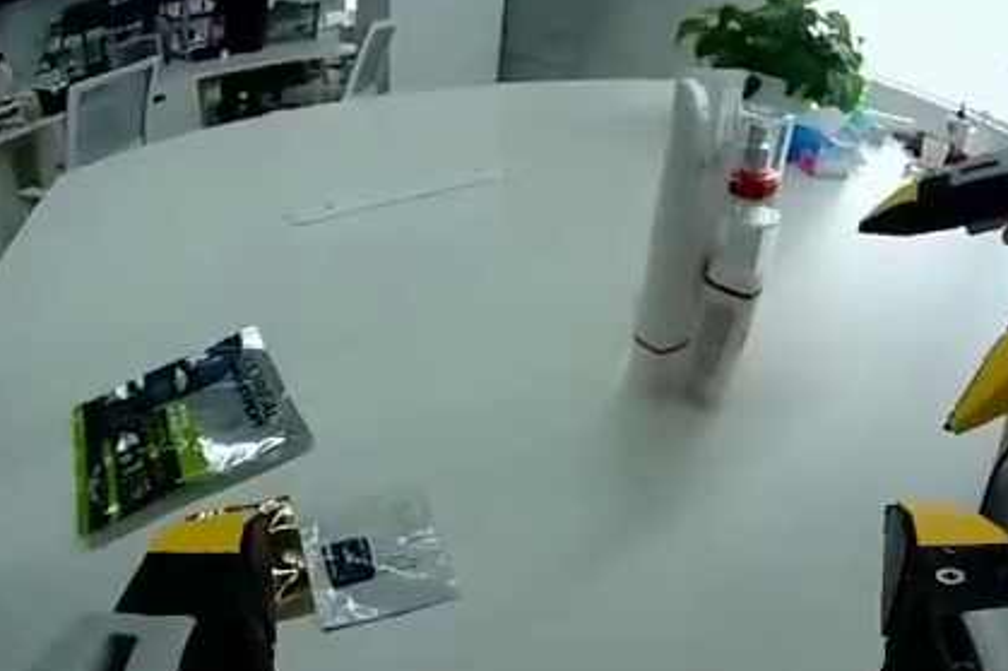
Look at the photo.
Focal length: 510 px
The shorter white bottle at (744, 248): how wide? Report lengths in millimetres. 32 millimetres.
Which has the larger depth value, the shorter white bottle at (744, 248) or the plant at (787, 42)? The plant.
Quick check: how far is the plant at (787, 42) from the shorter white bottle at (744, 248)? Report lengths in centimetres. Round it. 80 centimetres.
